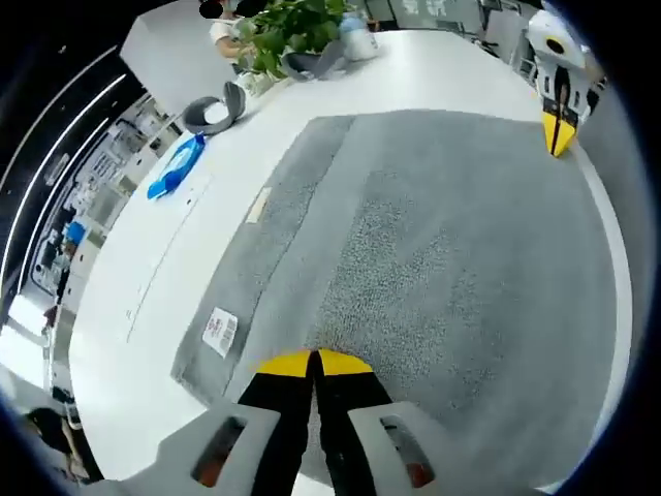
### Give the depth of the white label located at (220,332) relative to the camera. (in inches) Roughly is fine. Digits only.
6

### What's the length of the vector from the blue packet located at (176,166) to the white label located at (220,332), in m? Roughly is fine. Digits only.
0.39

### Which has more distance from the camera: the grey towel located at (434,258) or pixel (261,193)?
pixel (261,193)

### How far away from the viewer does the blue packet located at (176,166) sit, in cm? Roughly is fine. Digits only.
36

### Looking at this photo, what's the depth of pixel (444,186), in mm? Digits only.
151

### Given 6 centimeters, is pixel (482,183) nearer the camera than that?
Nope.

